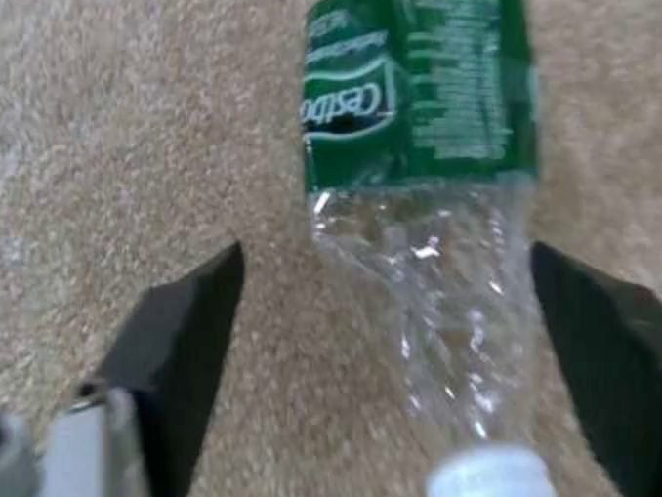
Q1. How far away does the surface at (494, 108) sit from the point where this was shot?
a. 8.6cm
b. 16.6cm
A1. b

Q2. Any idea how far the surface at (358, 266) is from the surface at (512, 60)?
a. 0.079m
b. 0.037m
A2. a

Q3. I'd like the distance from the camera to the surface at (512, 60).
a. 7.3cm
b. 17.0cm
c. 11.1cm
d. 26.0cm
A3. b

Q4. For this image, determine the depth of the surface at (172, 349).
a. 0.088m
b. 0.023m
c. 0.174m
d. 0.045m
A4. a

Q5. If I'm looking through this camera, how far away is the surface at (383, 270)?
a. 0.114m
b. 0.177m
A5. b

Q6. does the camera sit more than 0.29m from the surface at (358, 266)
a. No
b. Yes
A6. a

